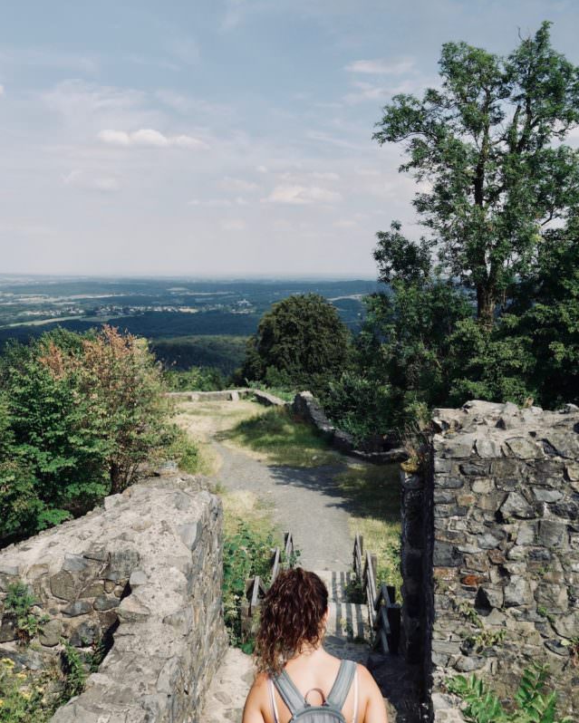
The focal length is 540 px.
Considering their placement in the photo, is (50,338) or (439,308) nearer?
(439,308)

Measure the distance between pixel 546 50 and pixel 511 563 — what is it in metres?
12.9

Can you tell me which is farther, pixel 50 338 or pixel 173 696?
pixel 50 338

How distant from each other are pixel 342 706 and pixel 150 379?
11.5m

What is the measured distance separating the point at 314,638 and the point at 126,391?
36.5ft

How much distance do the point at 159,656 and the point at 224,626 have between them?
2.84 metres

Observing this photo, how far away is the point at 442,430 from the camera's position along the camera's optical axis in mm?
6748

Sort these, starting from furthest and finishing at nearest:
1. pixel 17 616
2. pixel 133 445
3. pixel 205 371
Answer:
pixel 205 371
pixel 133 445
pixel 17 616

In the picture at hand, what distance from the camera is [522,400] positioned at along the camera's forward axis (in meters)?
10.8

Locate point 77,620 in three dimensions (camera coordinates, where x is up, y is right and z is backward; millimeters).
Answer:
(-2499, -2047, -5228)

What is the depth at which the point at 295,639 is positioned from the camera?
8.26 ft

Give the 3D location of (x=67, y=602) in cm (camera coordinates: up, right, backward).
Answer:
(-232, -214, -522)

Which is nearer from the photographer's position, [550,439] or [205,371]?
[550,439]

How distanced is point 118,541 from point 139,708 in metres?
1.91

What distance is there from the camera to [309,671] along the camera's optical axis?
2.53m

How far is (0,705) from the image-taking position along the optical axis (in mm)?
4267

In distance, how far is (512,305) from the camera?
12848 millimetres

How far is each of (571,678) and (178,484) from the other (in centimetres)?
473

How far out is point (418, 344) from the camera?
13.7 m

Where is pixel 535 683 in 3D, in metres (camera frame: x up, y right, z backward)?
(-1.85, 1.41, -3.12)

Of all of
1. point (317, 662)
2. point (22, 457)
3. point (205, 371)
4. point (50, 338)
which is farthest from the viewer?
point (205, 371)

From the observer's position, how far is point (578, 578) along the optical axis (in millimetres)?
5365

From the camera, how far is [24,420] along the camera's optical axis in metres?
9.87
